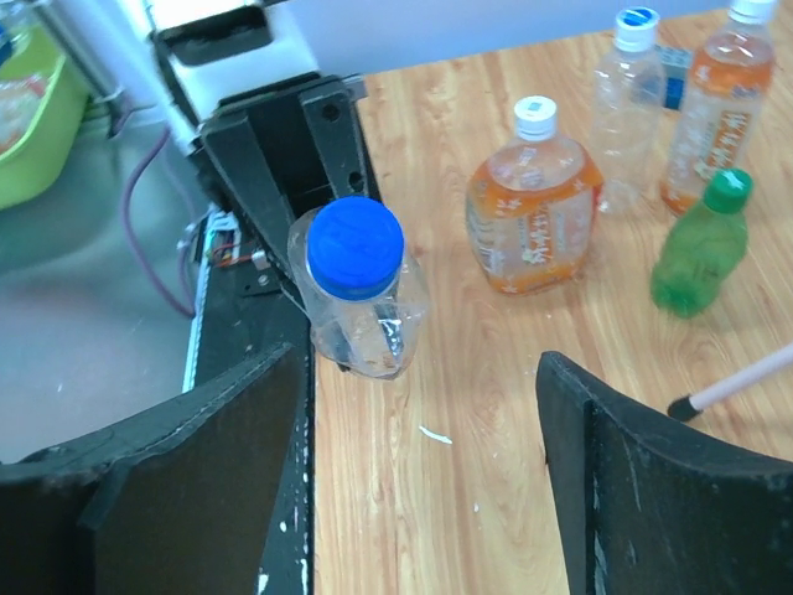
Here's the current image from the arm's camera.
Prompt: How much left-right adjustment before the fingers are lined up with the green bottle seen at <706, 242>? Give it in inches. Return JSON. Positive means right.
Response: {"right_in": 8.6}

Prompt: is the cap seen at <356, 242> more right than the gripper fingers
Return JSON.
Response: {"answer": false}

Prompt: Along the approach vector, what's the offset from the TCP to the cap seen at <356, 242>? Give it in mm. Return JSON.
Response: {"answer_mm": 33}

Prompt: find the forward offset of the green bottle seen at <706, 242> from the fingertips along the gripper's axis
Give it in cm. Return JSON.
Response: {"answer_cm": 21.9}

